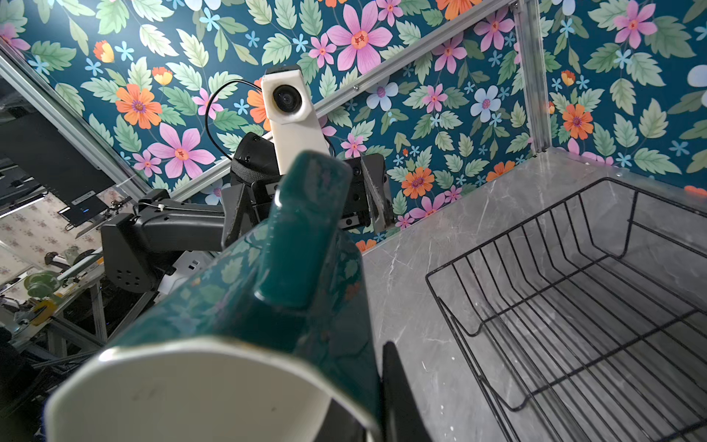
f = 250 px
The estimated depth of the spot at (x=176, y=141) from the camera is 23.9 inches.
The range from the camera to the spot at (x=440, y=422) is 14.3 inches.
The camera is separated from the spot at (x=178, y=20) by 20.3 inches.
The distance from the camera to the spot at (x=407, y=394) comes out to 2.6 inches.
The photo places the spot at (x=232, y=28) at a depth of 21.1 inches.
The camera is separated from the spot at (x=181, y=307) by 2.4 inches.
